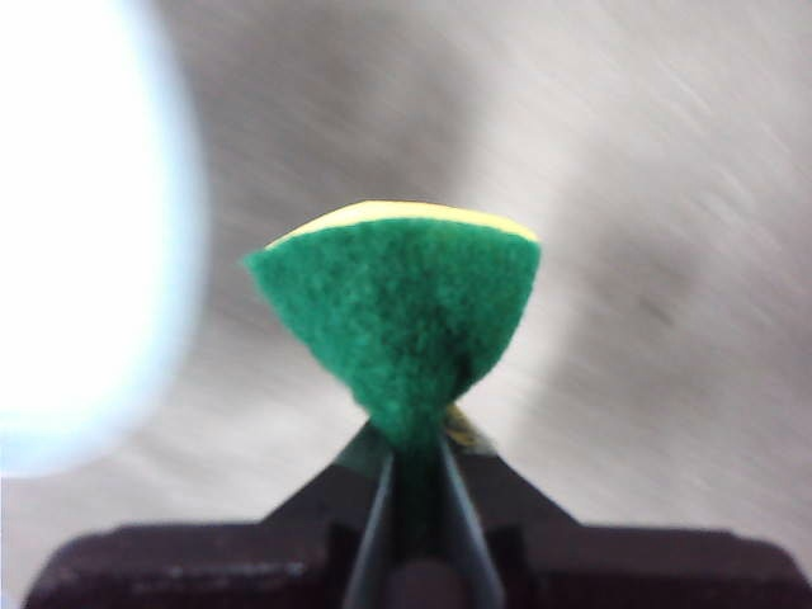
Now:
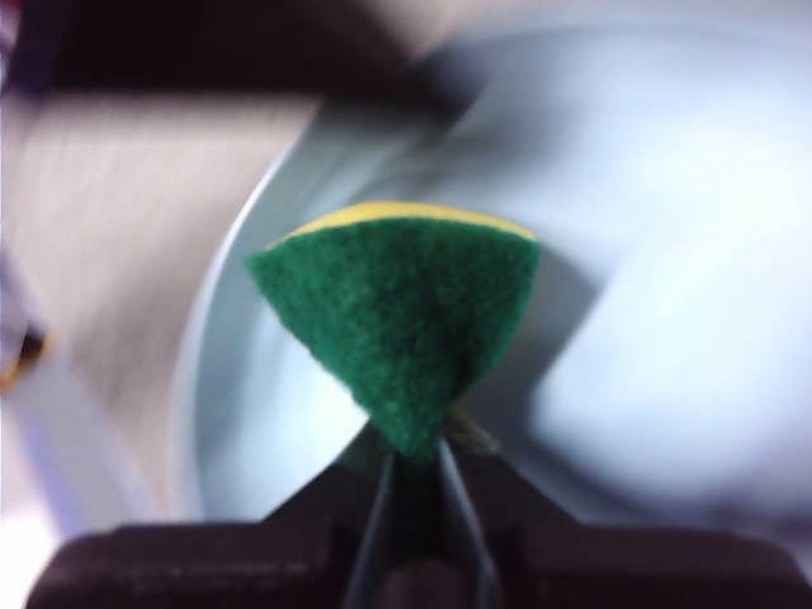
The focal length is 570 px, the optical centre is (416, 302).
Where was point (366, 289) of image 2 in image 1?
moved
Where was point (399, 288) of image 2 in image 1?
moved
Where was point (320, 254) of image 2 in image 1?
moved
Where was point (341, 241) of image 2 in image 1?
moved
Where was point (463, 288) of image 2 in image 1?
moved
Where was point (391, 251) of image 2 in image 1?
moved
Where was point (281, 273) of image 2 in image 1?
moved
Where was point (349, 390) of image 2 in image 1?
moved
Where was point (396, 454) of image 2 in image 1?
on the gripper
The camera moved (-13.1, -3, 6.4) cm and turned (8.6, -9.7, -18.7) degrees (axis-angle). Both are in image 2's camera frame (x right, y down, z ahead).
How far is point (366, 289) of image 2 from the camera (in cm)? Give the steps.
Match in image 1: it moved, so can't triangulate
Depth ≈ 10.5 cm
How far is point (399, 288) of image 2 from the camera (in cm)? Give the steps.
Match in image 1: it moved, so can't triangulate
Depth ≈ 10.6 cm
